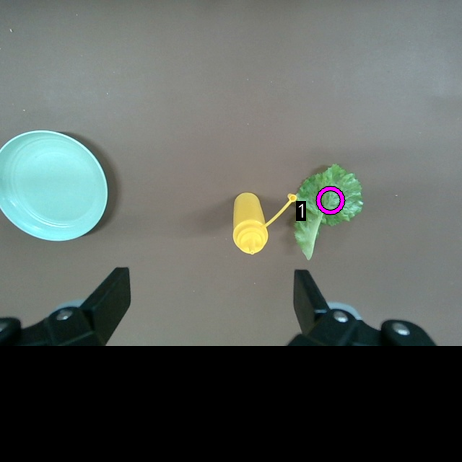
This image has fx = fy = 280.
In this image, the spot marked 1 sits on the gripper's right.
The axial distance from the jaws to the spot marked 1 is 325 millimeters.
